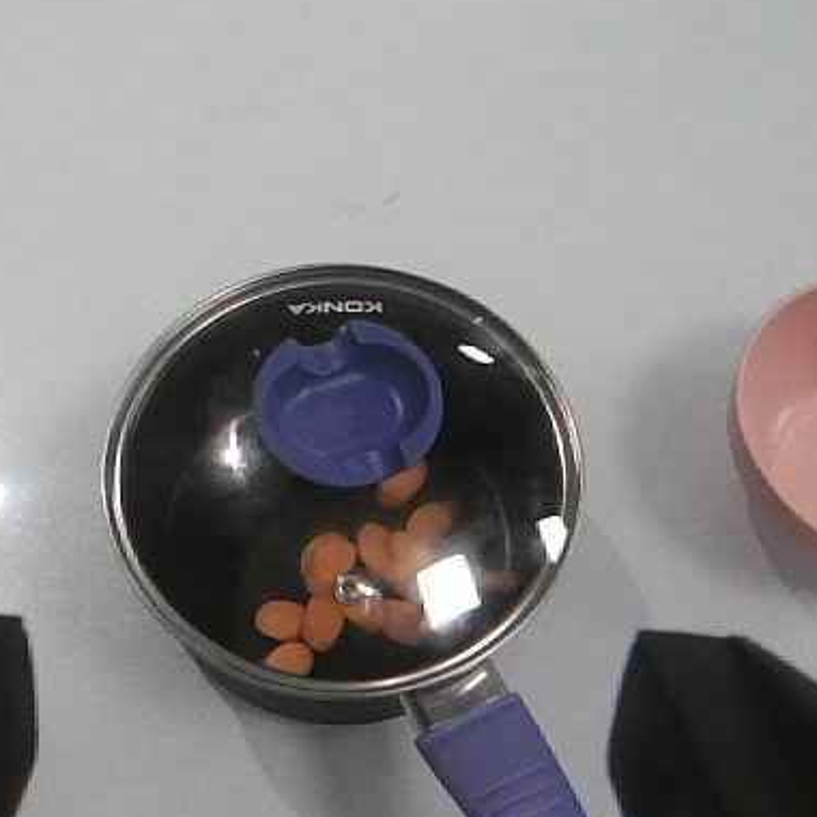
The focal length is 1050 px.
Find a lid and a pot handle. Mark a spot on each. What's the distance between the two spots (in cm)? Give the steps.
Lid: pixel (345, 469), depth ≈ 32.8 cm
Pot handle: pixel (493, 760), depth ≈ 34.1 cm
Difference across the image ≈ 10.5 cm
Depth difference = 34.1 − 32.8 = 1.3 cm
Total distance = √(difference across the image² + depth difference²) = √(10.5² + 1.3²) = 10.6 cm
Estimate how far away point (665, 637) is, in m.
0.104
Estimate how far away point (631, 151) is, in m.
0.546
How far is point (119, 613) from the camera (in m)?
0.447
